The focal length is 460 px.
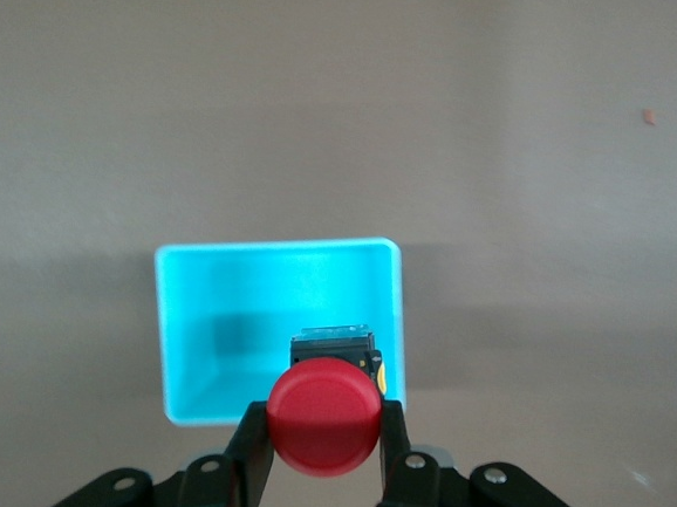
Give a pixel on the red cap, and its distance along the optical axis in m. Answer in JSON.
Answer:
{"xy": [326, 417], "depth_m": 0.153}

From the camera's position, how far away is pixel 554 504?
96mm

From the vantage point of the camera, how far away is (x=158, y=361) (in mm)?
356

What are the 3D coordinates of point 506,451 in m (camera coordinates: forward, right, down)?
(0.351, 0.133, 0.156)

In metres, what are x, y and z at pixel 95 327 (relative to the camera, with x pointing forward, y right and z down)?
(0.356, -0.188, 0.057)

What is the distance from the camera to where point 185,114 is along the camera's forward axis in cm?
34.2

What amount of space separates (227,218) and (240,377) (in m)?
0.12

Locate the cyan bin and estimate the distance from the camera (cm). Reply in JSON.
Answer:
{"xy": [197, 320], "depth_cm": 32.6}

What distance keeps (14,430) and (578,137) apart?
492mm

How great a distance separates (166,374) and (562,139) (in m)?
0.32

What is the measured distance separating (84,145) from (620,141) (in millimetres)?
403

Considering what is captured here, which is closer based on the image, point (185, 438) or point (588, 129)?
point (588, 129)

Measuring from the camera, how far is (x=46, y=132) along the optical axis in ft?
1.14

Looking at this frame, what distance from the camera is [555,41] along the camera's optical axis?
329 millimetres

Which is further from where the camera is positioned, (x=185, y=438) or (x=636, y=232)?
(x=185, y=438)

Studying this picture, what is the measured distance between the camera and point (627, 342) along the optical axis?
34.2cm

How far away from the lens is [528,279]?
0.34 m

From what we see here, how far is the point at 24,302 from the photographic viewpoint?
1.170 ft

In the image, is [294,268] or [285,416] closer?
[285,416]
